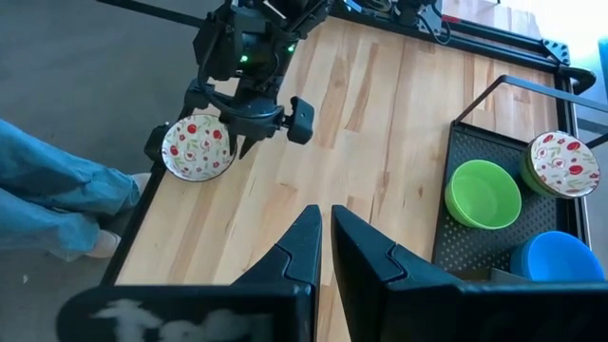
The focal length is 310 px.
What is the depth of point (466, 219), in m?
0.494
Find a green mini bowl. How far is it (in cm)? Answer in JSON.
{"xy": [482, 190], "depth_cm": 55.9}
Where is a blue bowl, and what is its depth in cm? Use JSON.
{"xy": [554, 257], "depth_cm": 51.0}
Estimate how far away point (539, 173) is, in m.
0.568
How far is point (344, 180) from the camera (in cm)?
55.7
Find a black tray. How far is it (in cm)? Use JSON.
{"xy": [469, 248], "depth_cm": 52.6}
